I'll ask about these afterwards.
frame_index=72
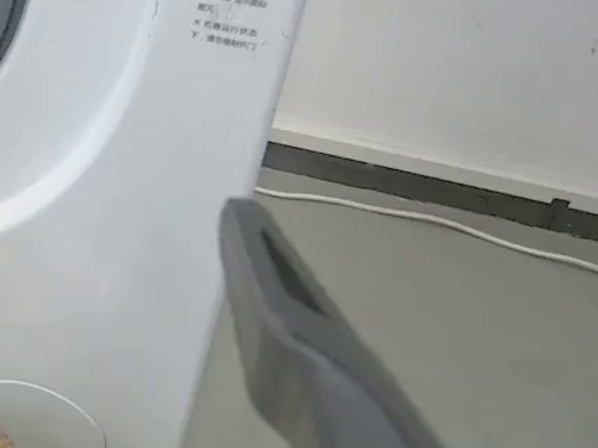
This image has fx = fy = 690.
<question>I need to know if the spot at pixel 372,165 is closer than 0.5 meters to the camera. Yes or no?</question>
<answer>No</answer>
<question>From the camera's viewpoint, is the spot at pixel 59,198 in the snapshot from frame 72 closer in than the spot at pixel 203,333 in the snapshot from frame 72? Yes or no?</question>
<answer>Yes</answer>
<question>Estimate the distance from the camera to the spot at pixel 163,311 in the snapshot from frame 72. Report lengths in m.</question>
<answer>0.426</answer>
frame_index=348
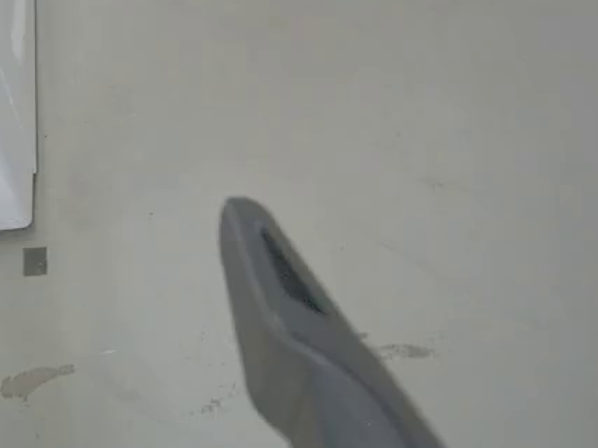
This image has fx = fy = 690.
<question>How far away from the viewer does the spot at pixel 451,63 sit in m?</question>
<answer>0.554</answer>
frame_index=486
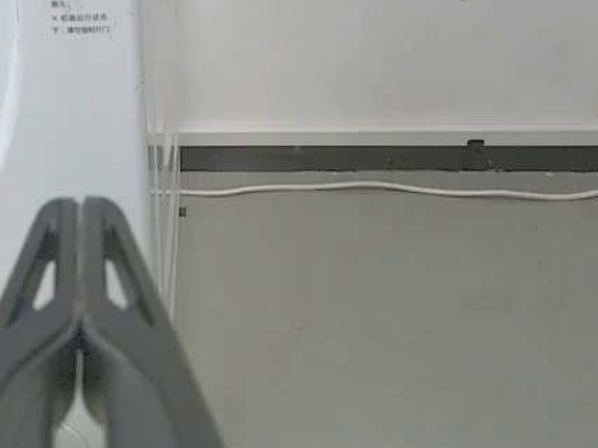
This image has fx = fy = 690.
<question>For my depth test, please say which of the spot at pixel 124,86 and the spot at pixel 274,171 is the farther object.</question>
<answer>spot at pixel 274,171</answer>
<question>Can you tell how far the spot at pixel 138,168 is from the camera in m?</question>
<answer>0.379</answer>
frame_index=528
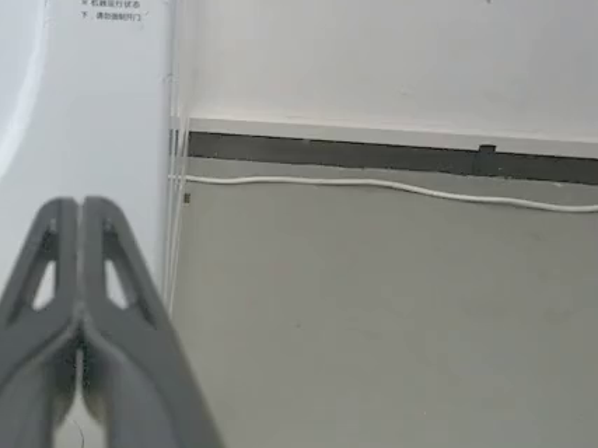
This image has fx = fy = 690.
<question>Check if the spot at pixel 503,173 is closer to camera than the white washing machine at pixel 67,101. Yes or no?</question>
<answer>No</answer>
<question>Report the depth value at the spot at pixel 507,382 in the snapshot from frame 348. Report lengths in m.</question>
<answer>0.444</answer>
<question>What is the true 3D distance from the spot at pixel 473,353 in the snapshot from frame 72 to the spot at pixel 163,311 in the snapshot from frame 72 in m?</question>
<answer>0.502</answer>
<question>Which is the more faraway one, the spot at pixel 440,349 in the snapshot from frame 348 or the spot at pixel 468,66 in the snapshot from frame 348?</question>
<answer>spot at pixel 468,66 in the snapshot from frame 348</answer>
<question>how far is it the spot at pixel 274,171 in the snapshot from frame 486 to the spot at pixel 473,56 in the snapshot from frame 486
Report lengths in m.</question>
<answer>0.287</answer>
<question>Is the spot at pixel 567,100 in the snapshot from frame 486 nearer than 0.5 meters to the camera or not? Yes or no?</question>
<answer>No</answer>
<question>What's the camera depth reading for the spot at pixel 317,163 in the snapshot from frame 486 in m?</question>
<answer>1.024</answer>
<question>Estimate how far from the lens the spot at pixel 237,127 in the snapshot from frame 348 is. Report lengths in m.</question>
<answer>0.507</answer>
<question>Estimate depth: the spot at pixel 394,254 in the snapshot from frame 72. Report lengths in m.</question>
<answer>0.940</answer>
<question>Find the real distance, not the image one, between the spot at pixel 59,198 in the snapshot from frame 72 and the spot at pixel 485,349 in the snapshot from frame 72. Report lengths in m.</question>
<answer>0.598</answer>
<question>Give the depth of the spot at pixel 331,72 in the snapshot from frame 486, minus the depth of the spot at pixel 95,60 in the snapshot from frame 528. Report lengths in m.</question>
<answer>0.616</answer>
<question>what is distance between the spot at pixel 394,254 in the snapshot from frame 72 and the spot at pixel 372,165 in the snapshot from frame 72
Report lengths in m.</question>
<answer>0.126</answer>
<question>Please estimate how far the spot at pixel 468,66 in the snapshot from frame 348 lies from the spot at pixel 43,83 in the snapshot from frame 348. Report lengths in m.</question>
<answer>0.314</answer>
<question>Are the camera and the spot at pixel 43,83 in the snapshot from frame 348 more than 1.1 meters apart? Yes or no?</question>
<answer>No</answer>
